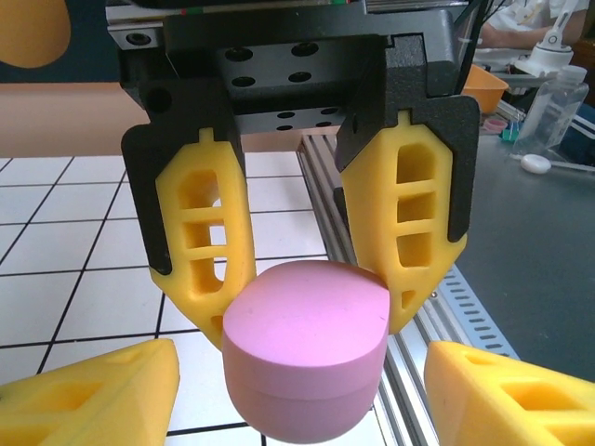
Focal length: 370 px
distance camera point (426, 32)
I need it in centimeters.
About 8.8 centimeters.
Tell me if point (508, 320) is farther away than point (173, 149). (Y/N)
Y.
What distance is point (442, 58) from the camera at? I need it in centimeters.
About 8.9 centimeters.
